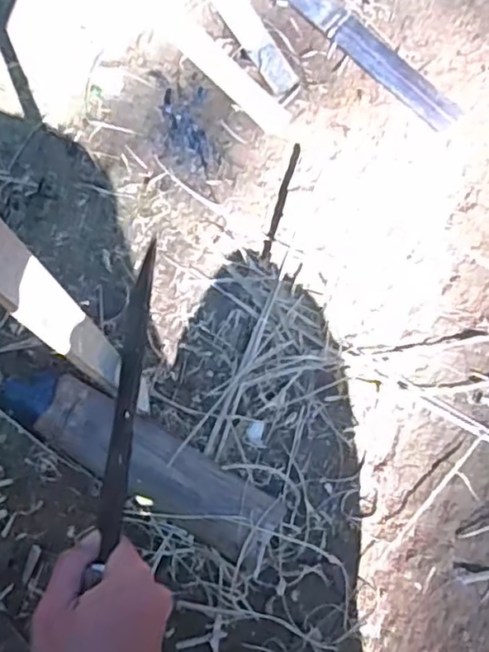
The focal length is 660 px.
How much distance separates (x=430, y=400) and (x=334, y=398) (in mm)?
91

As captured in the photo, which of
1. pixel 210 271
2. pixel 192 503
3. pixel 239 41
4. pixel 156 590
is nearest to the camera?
pixel 156 590

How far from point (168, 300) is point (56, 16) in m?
0.335

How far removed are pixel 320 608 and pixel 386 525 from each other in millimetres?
93

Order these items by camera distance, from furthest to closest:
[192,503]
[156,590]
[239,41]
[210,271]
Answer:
[239,41], [210,271], [192,503], [156,590]

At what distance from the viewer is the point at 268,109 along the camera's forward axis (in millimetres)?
696

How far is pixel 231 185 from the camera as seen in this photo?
2.220 feet

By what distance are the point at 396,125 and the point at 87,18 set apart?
343 millimetres

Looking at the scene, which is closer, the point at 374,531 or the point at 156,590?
the point at 156,590

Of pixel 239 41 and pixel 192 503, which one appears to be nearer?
pixel 192 503

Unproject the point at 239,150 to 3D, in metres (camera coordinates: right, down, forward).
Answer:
(-0.005, -0.179, 0.689)

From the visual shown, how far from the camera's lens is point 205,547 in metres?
0.573

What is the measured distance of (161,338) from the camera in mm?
623

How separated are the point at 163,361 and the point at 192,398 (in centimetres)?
4.4

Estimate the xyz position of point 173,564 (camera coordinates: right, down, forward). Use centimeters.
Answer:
(-6.2, 20.8, 56.3)

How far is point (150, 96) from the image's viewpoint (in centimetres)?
69.6

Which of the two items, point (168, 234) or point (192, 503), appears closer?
point (192, 503)

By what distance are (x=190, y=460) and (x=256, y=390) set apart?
9.1cm

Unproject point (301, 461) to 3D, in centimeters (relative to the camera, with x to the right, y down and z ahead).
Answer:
(5.2, 12.4, 59.7)

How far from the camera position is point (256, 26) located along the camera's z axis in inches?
28.28

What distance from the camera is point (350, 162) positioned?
69.6cm

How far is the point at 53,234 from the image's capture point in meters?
0.647

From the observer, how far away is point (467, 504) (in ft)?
1.960
